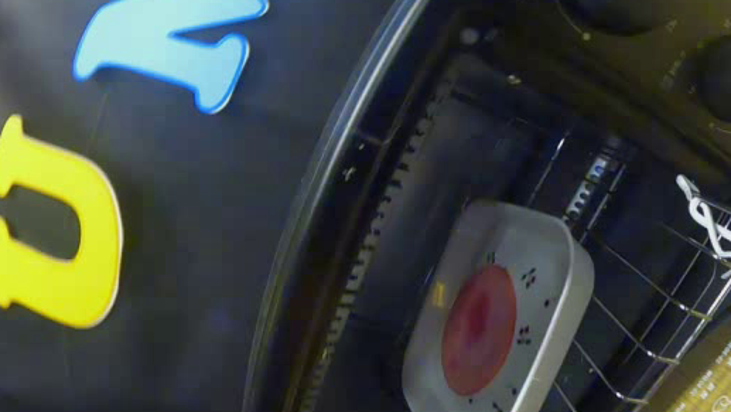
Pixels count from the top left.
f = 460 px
**How far off is the spot at (399,136) from whoever took this picture?**
About 5.0 inches

**Find the depth of the spot at (700,203).**
About 5.0 inches

**Does the spot at (234,0) lie beyond 50 inches of the camera? Answer yes or no.**
No

